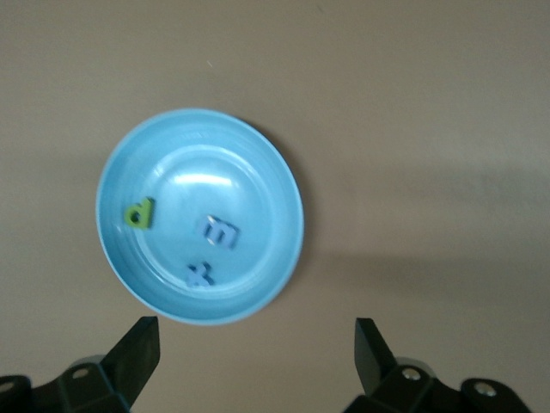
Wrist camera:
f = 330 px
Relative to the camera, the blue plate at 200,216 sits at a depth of 327 millimetres.
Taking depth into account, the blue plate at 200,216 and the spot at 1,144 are 235 millimetres apart.
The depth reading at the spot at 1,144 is 354 millimetres.
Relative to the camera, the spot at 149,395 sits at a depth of 369 millimetres.
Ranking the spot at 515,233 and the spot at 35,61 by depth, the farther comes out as the spot at 35,61.
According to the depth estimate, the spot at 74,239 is 357 millimetres from the camera.
